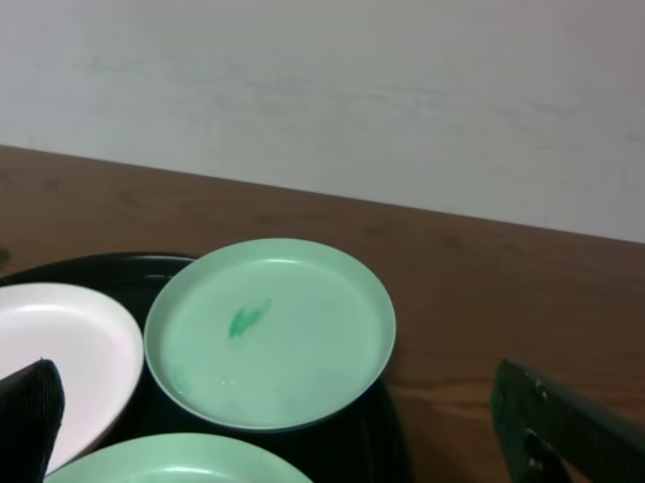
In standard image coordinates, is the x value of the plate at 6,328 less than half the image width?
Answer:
yes
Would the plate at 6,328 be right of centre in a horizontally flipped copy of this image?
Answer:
yes
